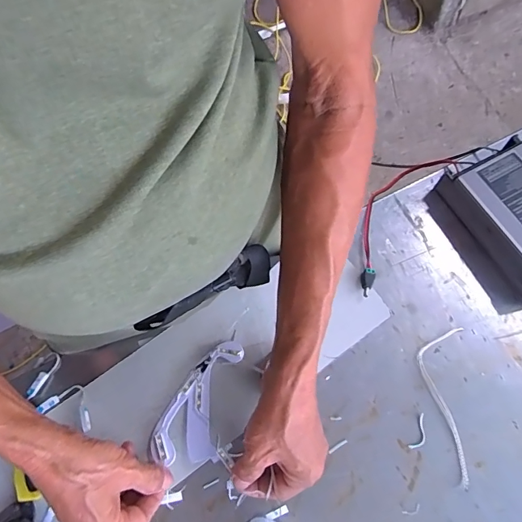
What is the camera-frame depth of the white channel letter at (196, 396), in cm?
44.0
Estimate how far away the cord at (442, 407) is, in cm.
44.6
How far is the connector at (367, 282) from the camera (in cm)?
48.4
